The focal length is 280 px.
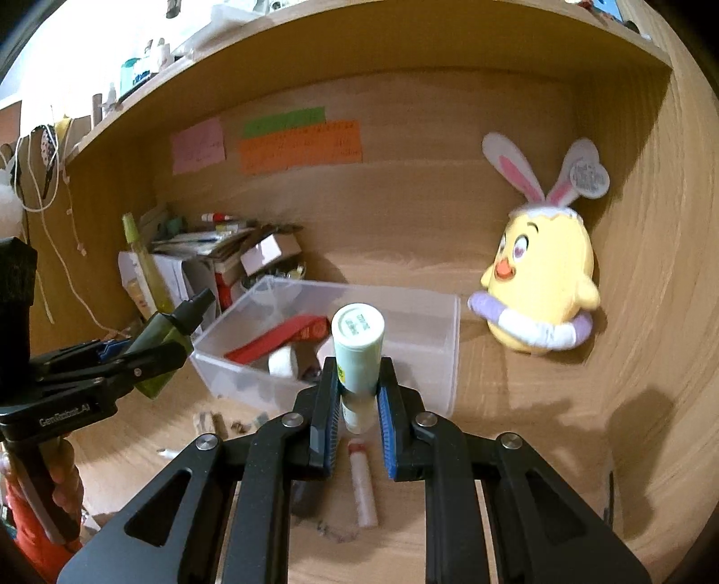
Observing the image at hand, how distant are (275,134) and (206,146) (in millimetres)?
151

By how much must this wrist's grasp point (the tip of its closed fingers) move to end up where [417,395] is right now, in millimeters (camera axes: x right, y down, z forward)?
(22, -1, -34)

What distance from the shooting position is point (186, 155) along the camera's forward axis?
16.26 inches

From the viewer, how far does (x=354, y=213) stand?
409 millimetres

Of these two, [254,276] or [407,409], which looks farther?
[254,276]

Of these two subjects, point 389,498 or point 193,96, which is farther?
point 193,96

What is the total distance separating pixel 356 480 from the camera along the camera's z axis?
19.4 centimetres

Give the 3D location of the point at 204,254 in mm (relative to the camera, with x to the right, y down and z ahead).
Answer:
(-210, -61, 345)

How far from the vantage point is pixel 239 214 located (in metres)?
0.46

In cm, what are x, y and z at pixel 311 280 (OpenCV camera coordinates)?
(-7.6, -3.1, 48.8)

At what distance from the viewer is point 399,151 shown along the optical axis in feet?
1.12

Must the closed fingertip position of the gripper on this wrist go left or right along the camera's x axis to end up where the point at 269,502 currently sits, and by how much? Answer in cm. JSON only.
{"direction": "left", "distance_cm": 2.0}

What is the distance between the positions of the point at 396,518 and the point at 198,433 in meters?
0.21

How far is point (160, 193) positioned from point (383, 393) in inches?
24.97

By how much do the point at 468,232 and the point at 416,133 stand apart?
0.16m

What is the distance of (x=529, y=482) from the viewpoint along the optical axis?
0.05 m

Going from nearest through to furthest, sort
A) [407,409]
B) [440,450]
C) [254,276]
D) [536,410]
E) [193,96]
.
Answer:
1. [440,450]
2. [407,409]
3. [536,410]
4. [193,96]
5. [254,276]

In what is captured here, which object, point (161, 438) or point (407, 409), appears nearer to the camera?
point (407, 409)

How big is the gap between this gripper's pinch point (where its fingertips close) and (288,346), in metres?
0.19

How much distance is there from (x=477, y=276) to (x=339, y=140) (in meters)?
0.29

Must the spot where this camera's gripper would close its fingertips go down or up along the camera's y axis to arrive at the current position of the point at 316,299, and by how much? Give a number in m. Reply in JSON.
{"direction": "up", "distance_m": 0.034}

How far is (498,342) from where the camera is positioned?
0.33 m

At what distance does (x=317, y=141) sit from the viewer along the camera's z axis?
1.186ft

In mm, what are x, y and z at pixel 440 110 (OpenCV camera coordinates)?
(115, -250, 295)

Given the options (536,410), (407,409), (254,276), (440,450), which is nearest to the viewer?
(440,450)

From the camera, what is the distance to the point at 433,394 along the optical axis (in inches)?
10.81

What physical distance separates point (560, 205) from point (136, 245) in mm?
577
